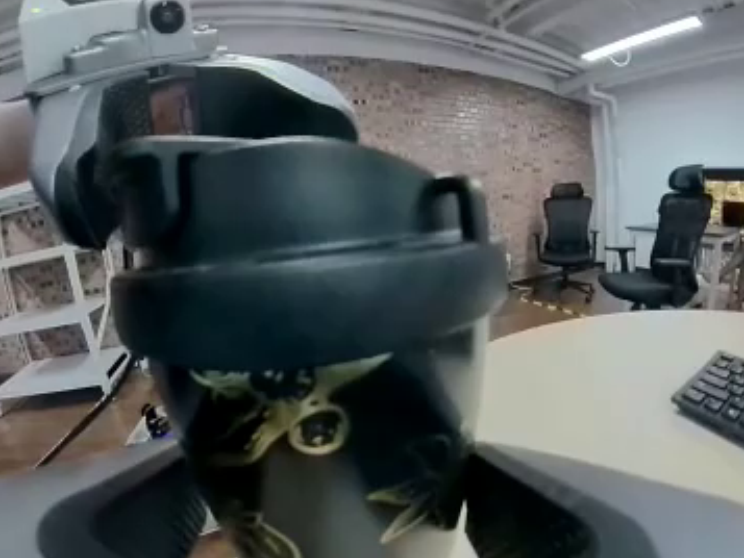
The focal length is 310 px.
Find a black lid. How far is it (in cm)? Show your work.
Position in the image: (282, 252)
Endpoints: (303, 138), (303, 365)
Span in pixels = 365 - 138 = 227 px
Real span: about 3.4 cm
Depth = focal length * real span / span in pixels = 310 * 3.4 / 227 = 4.6 cm
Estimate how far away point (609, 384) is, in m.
0.273
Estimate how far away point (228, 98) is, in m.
0.139
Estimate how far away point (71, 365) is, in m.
1.894
